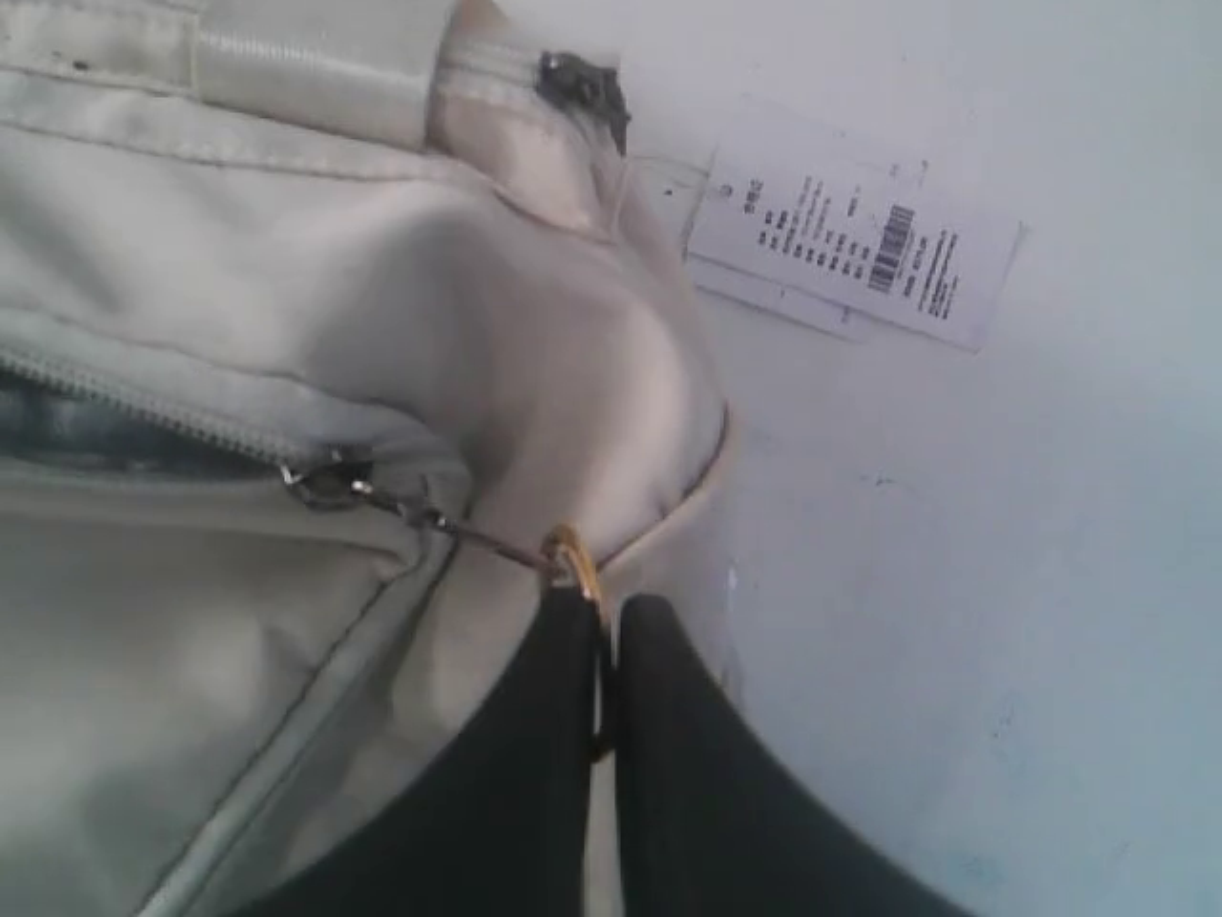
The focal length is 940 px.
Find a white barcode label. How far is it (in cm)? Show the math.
Location: (795, 214)
Opposite edges: (712, 175), (1006, 274)
Size in the image = √((1006 - 712)² + (274 - 175)²) = 310 px
Real size ≈ 10.8 cm
Distance = focal length · real size / size in the image = 940 · 10.8 / 310 = 32.7 cm
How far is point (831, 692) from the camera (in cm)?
32.6
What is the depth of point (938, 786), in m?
0.329
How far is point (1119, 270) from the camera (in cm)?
33.4
